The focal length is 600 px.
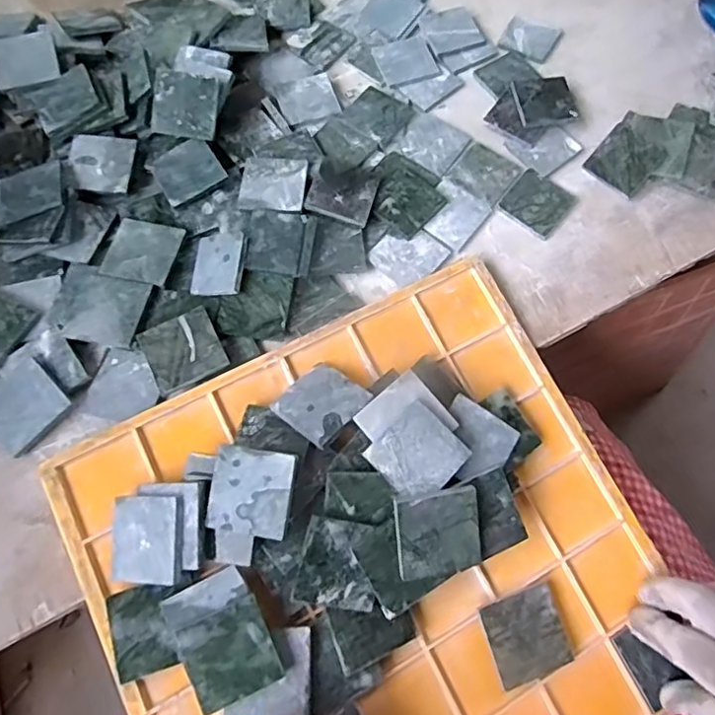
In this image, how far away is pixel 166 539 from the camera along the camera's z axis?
1.222 ft

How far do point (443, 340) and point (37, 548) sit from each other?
0.290m

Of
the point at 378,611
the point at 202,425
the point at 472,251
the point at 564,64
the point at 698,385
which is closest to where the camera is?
the point at 378,611

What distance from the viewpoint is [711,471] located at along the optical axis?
2.608ft

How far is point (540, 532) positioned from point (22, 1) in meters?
0.634

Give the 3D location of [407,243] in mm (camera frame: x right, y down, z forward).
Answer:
(39, -89, 453)

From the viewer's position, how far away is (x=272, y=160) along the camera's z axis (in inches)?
18.34

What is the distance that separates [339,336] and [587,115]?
0.963 feet

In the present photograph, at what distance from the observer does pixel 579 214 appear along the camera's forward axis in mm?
458

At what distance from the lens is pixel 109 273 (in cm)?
44.3

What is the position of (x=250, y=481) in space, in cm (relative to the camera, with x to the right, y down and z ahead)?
(-6.1, 7.2, 36.8)

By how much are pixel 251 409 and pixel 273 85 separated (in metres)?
0.287

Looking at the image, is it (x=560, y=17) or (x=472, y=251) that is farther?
(x=560, y=17)

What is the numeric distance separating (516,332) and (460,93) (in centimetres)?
23.0

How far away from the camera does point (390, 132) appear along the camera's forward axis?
0.484 meters

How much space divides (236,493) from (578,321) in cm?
26.5

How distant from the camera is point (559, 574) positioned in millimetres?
387

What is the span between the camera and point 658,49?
0.504m

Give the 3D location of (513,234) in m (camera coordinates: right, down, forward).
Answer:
(0.123, -0.098, 0.457)

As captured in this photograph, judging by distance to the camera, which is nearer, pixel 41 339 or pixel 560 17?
pixel 41 339

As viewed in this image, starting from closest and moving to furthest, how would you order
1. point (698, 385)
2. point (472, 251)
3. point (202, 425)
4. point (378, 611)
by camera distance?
point (378, 611) < point (202, 425) < point (472, 251) < point (698, 385)

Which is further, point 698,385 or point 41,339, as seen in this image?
point 698,385

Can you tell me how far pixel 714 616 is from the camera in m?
0.327
